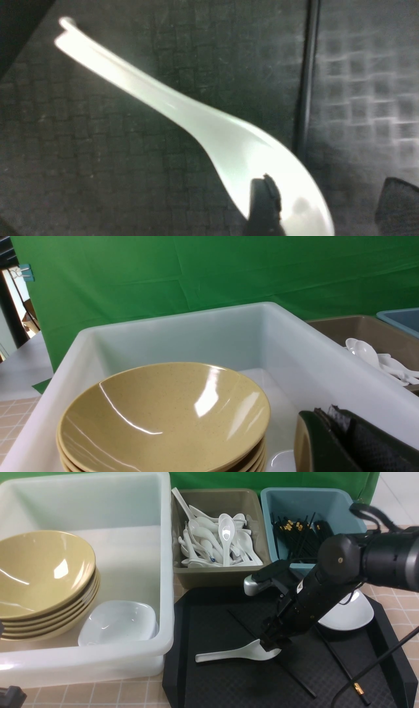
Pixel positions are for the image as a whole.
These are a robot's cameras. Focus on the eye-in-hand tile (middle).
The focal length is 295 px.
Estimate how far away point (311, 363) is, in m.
0.469
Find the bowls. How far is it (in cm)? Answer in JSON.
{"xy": [163, 413], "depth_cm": 41.2}
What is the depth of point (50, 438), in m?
0.319
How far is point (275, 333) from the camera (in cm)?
59.4
